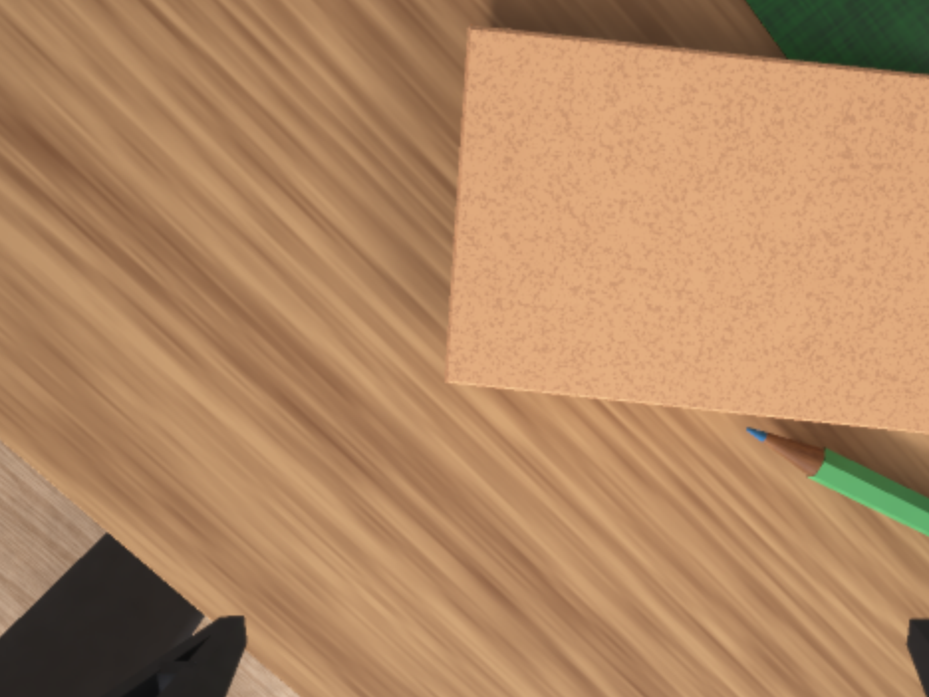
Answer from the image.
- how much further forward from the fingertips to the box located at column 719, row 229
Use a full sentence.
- Depth-wise, along the approach, the box located at column 719, row 229 lies in front of the fingers by 9.3 cm.
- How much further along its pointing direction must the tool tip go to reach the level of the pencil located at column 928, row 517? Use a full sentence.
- The remaining forward travel before the fingers are even with the pencil located at column 928, row 517 is 11.8 cm.
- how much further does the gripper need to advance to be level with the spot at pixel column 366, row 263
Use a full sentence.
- The gripper's remaining advance to be level with the spot at pixel column 366, row 263 is 13.2 cm.
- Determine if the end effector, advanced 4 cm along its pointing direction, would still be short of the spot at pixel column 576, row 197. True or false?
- True
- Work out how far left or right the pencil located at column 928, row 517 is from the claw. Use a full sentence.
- The TCP must translate sideways to align with the pencil located at column 928, row 517, by 9.3 cm to the right.
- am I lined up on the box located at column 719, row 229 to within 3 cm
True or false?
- False
